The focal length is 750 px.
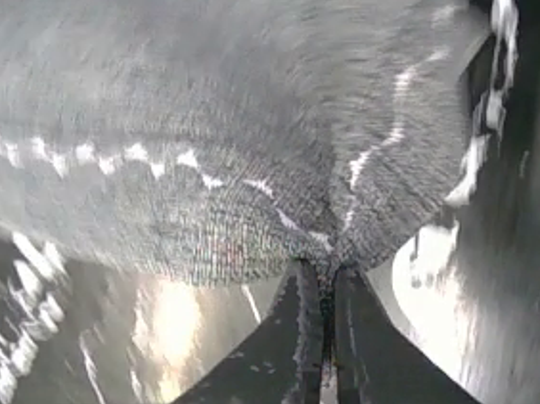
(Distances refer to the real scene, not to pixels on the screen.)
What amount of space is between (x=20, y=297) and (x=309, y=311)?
0.872ft

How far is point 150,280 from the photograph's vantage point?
1.094ft

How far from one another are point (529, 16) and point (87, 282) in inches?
8.57

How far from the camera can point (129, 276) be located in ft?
1.10

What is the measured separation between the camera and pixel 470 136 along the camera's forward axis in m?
0.29

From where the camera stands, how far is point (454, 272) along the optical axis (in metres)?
0.30

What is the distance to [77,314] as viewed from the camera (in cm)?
34.6

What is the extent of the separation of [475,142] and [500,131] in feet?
0.03

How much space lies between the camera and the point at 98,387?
1.149 ft

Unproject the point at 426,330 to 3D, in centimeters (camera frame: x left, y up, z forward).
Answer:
(-6.4, -5.3, 30.6)

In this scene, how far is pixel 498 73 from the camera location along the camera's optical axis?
0.28 m

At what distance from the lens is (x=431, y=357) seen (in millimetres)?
307

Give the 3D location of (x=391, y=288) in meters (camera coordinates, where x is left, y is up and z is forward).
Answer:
(-0.050, -0.035, 0.306)

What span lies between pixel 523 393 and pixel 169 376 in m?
0.15

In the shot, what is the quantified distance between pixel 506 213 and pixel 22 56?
18.8 centimetres

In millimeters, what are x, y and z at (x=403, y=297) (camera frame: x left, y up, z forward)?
(-55, -39, 306)

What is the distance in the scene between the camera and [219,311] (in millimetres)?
328
